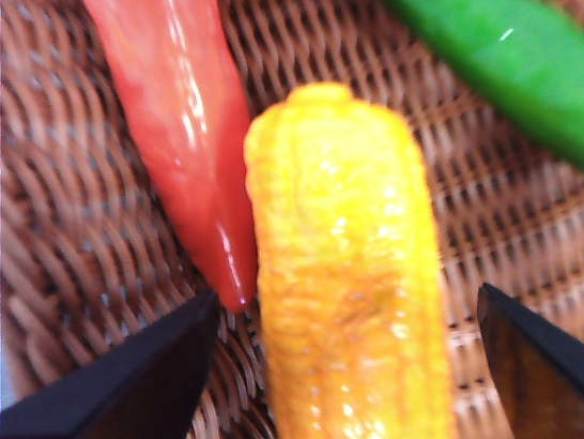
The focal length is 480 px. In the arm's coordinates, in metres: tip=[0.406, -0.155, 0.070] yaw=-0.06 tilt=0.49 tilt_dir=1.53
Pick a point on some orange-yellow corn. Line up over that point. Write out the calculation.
Orange-yellow corn: at (343, 279)
Going straight down, the gripper lands at: (354, 299)
Error right in the picture ≈ -0.002 m
Error up in the picture ≈ 0.006 m
Picture right, in the arm's axes = (cos(yaw), sin(yaw)) = (cos(-0.06), sin(-0.06)) = (0.998, -0.060)
Picture up, in the arm's axes = (-sin(yaw), cos(yaw)) = (0.060, 0.998)
Move = error right × picture right + error up × picture up = -0.002 × (0.998, -0.060) + 0.006 × (0.060, 0.998) = (-0.002, 0.006) m
Target = tip + move = (0.406, -0.155) + (-0.002, 0.006) = (0.404, -0.149) m
Distance to move = √((-0.002)² + 0.006²) = 0.006 m
Lined up already (within 0.02 m)? 0.006 < 0.02, so yes
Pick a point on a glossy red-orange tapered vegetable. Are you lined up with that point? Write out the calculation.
Glossy red-orange tapered vegetable: at (172, 97)
Going straight down, the gripper lands at: (354, 299)
Error right in the picture ≈ -0.048 m
Error up in the picture ≈ 0.054 m
Picture right, in the arm's axes = (cos(yaw), sin(yaw)) = (cos(-0.06), sin(-0.06)) = (0.998, -0.060)
Picture up, in the arm's axes = (-sin(yaw), cos(yaw)) = (0.060, 0.998)
Move = error right × picture right + error up × picture up = -0.048 × (0.998, -0.060) + 0.054 × (0.060, 0.998) = (-0.045, 0.057) m
Target = tip + move = (0.406, -0.155) + (-0.045, 0.057) = (0.361, -0.098) m
Distance to move = √((-0.045)² + 0.057²) = 0.073 m
Lined up (within 0.02 m)? 0.073 ≥ 0.02, so no
